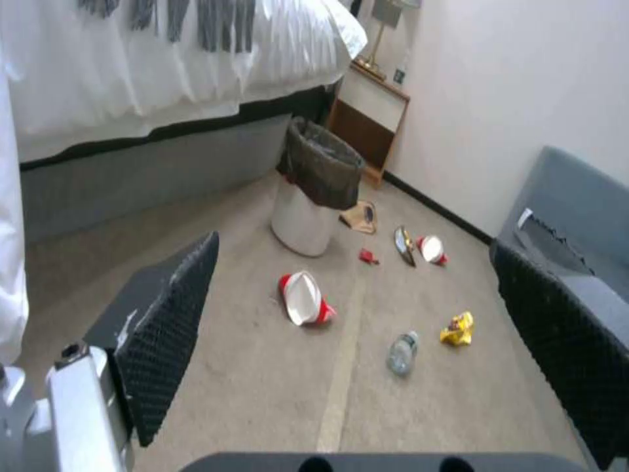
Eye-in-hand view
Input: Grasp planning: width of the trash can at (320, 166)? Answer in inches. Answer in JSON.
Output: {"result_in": 9.3}
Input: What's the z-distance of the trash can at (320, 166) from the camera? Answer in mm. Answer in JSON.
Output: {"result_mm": 889}
